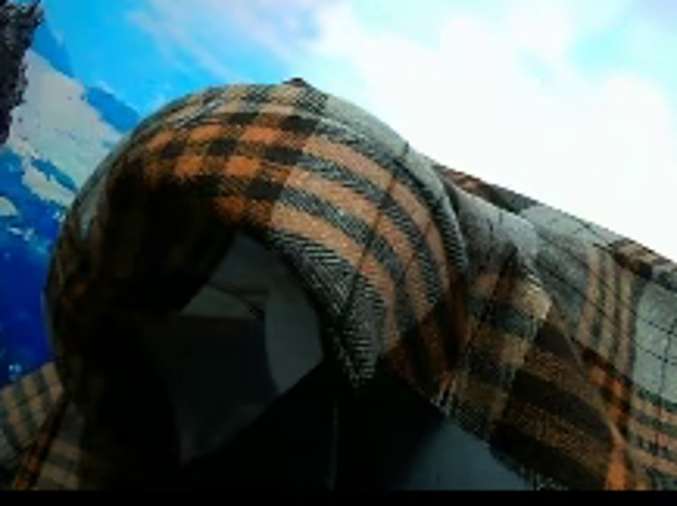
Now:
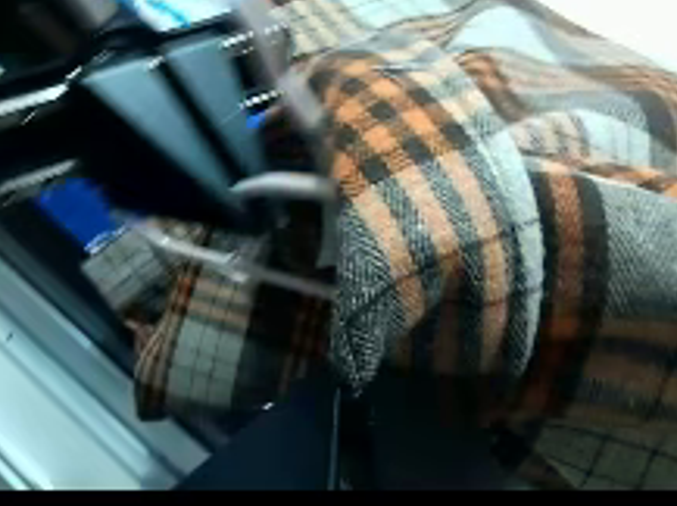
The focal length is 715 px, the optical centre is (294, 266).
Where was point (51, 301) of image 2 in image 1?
out of view
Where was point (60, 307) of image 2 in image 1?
out of view
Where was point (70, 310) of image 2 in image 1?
out of view
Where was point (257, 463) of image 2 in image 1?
on the gripper
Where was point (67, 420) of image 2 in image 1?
out of view
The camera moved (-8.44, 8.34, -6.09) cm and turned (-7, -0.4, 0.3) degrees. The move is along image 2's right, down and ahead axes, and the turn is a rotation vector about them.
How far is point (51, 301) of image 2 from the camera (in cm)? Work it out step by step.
Same point in image 1: out of view, so can't triangulate
Estimated depth ≈ 54.5 cm
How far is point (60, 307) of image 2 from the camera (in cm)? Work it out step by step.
Same point in image 1: out of view, so can't triangulate
Estimated depth ≈ 54.4 cm
